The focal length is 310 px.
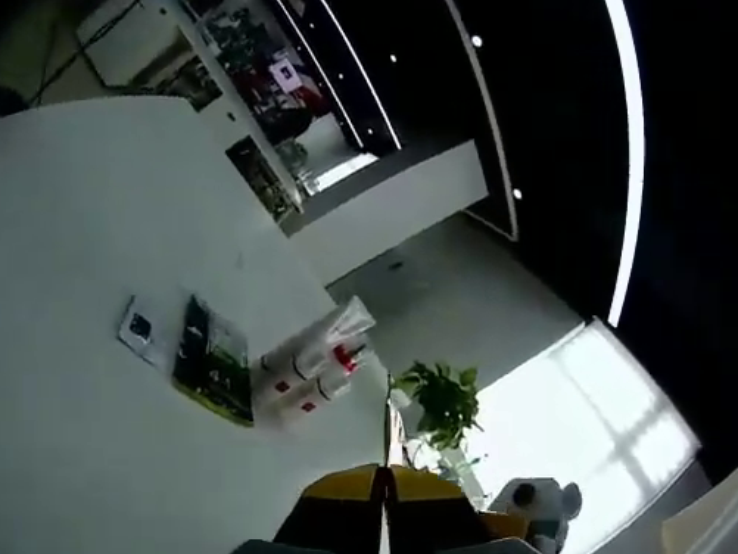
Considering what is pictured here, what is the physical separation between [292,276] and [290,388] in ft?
1.97

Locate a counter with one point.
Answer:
[87, 230]

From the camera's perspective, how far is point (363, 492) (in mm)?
77

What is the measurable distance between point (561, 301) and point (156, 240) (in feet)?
10.45

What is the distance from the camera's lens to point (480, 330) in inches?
109.27

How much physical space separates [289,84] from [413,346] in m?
4.10

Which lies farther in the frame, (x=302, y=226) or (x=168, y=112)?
(x=302, y=226)

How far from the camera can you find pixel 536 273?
9.770ft

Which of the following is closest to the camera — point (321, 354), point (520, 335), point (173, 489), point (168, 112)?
point (173, 489)

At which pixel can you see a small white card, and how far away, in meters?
[139, 326], 0.235 meters

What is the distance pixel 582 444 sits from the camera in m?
1.72

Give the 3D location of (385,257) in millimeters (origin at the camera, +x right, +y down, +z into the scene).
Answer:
(201, -249, 3892)

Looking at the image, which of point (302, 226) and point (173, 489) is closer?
point (173, 489)

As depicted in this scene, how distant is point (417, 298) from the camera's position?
129.20 inches

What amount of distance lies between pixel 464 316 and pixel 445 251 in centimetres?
98.2

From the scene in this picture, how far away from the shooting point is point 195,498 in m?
0.17

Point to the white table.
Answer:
[58,435]

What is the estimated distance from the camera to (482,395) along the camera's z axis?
2355 millimetres

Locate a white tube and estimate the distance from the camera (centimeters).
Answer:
(346,320), 38.1 centimeters

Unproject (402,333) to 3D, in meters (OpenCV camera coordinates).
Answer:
(0.336, 0.560, 3.037)

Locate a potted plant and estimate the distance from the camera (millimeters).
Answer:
(441, 401), 1071 millimeters

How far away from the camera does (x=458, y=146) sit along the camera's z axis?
2724mm
